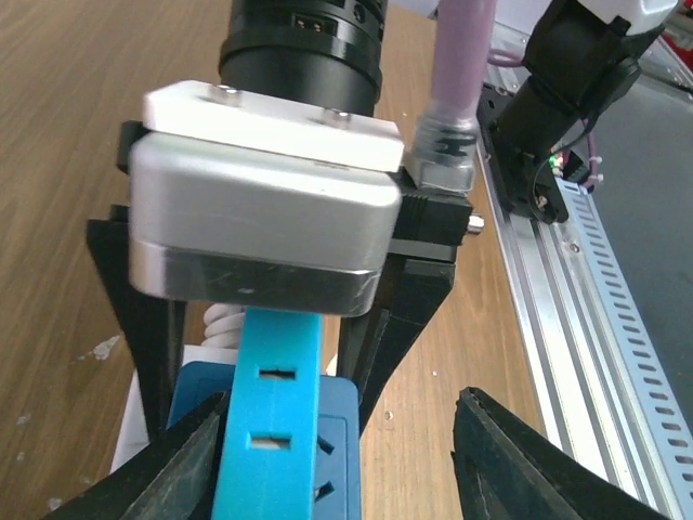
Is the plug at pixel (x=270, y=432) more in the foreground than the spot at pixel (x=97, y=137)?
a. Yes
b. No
a. Yes
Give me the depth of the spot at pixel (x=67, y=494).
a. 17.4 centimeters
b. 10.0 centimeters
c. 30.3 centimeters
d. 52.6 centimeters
a. 17.4 centimeters
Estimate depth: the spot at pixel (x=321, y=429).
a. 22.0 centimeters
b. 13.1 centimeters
b. 13.1 centimeters
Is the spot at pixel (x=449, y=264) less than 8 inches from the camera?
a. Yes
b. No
a. Yes
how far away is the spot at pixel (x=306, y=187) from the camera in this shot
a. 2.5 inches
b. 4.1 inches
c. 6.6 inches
a. 2.5 inches
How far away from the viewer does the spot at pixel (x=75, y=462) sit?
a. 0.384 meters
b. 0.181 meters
b. 0.181 meters
